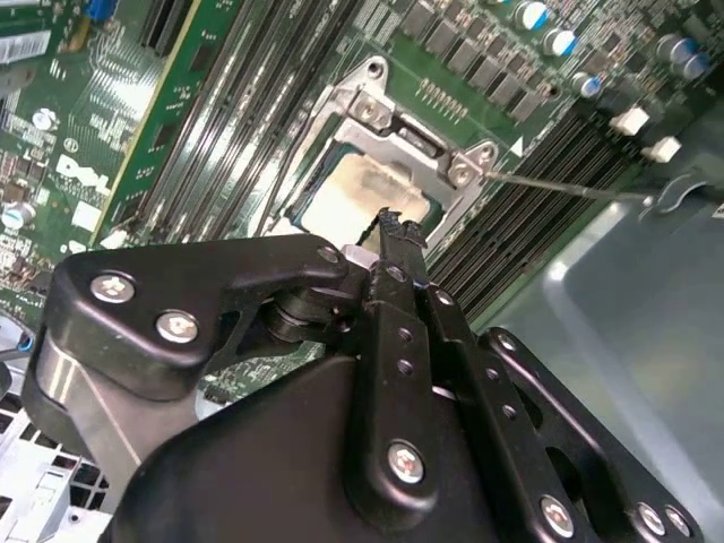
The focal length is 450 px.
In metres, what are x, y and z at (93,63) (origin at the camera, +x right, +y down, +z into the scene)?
(-0.094, -0.072, 0.156)

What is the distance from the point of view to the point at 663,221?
0.177 metres

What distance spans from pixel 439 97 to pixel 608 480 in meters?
0.136

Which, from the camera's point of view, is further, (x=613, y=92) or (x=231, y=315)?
(x=613, y=92)

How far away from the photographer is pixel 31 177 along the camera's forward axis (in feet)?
0.578

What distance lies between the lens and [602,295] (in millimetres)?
186

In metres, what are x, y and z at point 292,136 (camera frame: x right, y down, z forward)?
(-0.026, -0.051, 0.173)

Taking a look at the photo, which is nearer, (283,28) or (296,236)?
(296,236)

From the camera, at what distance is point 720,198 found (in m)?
0.160

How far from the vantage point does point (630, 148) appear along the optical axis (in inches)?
6.76

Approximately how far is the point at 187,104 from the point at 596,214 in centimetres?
17.6

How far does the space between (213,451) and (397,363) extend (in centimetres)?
3.7

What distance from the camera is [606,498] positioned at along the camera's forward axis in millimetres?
84

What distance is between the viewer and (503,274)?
0.702ft

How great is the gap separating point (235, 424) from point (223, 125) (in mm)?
133

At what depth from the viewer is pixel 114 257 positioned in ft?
0.248

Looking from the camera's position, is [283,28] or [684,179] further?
[684,179]
